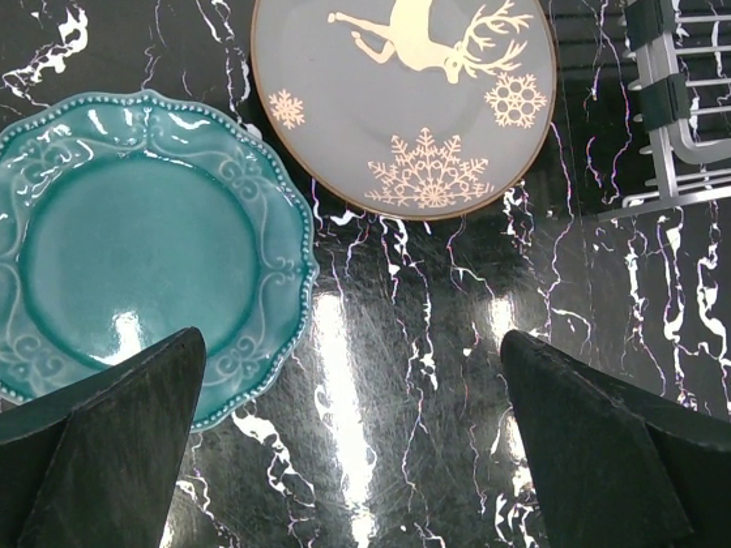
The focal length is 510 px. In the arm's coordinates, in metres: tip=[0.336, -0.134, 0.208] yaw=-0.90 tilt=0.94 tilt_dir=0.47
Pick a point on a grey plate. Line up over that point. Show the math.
Grey plate: pixel (406, 75)
Where the gripper would land: (284, 316)
Offset right in the picture ≈ 0.079 m
Offset up in the picture ≈ 0.166 m
Picture right, in the arm's axes = (cos(yaw), sin(yaw)) = (cos(-0.90), sin(-0.90)) = (0.622, -0.783)
Picture up, in the arm's axes = (-sin(yaw), cos(yaw)) = (0.783, 0.622)
Move = offset right × picture right + offset up × picture up = 0.079 × (0.622, -0.783) + 0.166 × (0.783, 0.622) = (0.179, 0.041) m
Goal = tip + move = (0.336, -0.134) + (0.179, 0.041) = (0.515, -0.093) m
Distance to move = √(0.179² + 0.041²) = 0.184 m
Lined up before moving (within 0.02 m)? 0.184 ≥ 0.02, so no
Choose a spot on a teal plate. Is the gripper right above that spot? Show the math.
Teal plate: pixel (119, 221)
Where the gripper would land: (284, 316)
Offset right in the picture ≈ -0.100 m
Offset up in the picture ≈ 0.058 m
Picture right, in the arm's axes = (cos(yaw), sin(yaw)) = (cos(-0.90), sin(-0.90)) = (0.622, -0.783)
Picture up, in the arm's axes = (-sin(yaw), cos(yaw)) = (0.783, 0.622)
Move = offset right × picture right + offset up × picture up = -0.100 × (0.622, -0.783) + 0.058 × (0.783, 0.622) = (-0.017, 0.114) m
Goal = tip + move = (0.336, -0.134) + (-0.017, 0.114) = (0.319, -0.020) m
Distance to move = √((-0.017)² + 0.114²) = 0.115 m
Lined up (within 0.02 m)? 0.115 ≥ 0.02, so no
